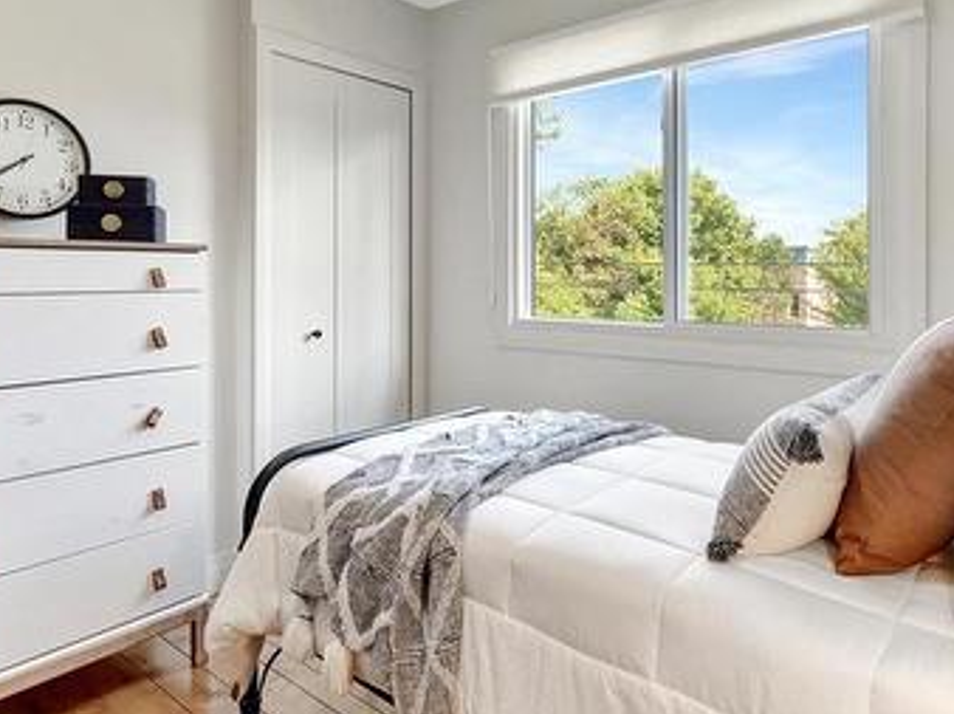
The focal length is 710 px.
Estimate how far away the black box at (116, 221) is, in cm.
215.2
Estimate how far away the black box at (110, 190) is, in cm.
216.8
